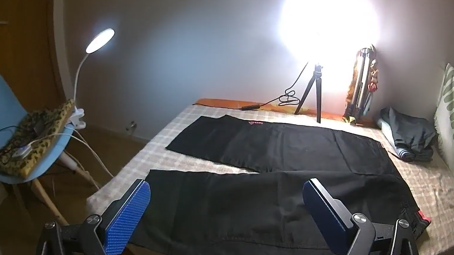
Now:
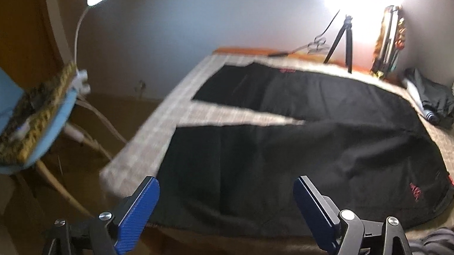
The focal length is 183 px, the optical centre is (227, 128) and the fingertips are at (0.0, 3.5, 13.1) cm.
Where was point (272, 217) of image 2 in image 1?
[210, 246]
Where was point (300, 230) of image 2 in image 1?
out of view
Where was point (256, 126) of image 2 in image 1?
[213, 174]
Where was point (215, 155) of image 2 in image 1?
[175, 195]
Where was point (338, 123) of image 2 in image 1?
[285, 172]
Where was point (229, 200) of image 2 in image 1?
[179, 230]
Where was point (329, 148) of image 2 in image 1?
[272, 195]
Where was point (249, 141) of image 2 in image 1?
[204, 186]
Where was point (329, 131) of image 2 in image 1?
[273, 180]
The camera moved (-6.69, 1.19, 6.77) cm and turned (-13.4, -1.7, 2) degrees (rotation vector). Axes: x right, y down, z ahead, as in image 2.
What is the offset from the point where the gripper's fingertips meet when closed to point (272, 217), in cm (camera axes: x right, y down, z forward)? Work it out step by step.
Match in image 1: (210, 246)
Lens distortion: too large to triangulate
Estimated depth ≈ 19.8 cm
Right of the camera ≈ 5.4 cm
Down from the camera ≈ 10.7 cm
From the fingertips = (right, down, depth) - fingertips = (5.4, 10.7, 19.8) - (0.0, 3.5, 13.1) = (5.4, 7.2, 6.7) cm
If I closed now, would that point be between the fingertips? no
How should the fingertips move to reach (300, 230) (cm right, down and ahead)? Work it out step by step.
Match in image 1: out of view, so can't triangulate
Estimated depth ≈ 18.1 cm
Right of the camera ≈ 8.6 cm
Down from the camera ≈ 12.1 cm
From the fingertips = (right, down, depth) - fingertips = (8.6, 12.1, 18.1) - (0.0, 3.5, 13.1) = (8.6, 8.6, 5.0) cm
If I closed now, would that point be between the fingertips? no
